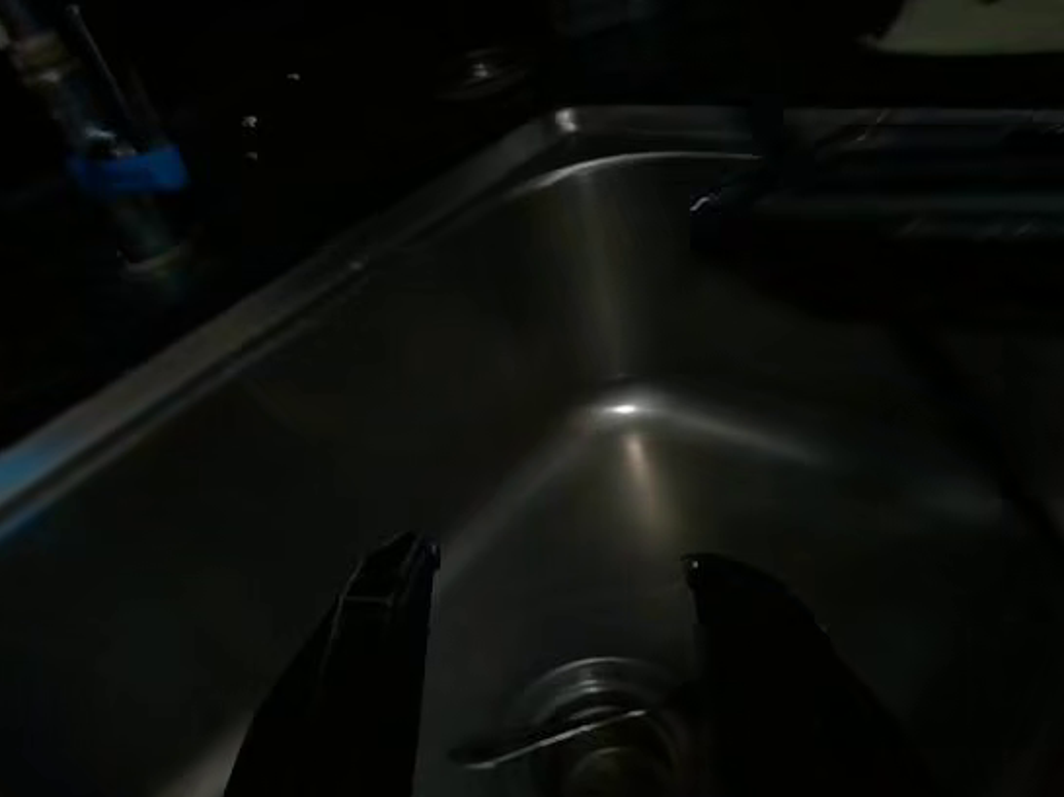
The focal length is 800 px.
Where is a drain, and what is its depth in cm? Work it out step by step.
Pixel: (591, 794)
Edges: (529, 758), (686, 758)
Size in pixels = 686 − 529 = 157 px
Real size ≈ 8.0 cm
Depth = focal length × real size / size in pixels = 800 × 8.0 / 157 = 40.8 cm
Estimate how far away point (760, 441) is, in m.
0.50
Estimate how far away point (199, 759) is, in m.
0.41
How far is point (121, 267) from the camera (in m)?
0.40
